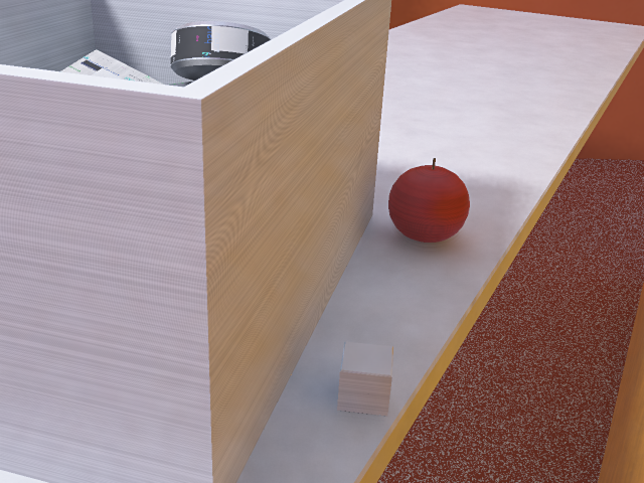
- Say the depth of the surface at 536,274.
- 213.3 centimetres.
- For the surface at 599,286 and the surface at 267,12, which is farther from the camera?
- The surface at 599,286.
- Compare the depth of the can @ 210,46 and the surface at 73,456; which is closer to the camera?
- The surface at 73,456.
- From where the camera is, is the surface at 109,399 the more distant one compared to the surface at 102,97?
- Yes.
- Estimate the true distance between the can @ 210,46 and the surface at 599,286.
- 180.3 centimetres.
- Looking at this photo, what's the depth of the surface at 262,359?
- 39.1 centimetres.
